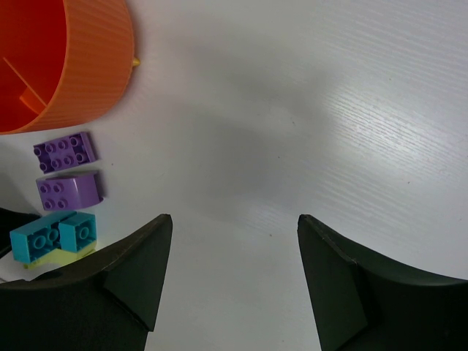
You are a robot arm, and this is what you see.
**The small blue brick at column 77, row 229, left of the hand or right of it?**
Left.

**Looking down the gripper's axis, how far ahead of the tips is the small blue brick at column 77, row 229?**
Approximately 7.8 centimeters.

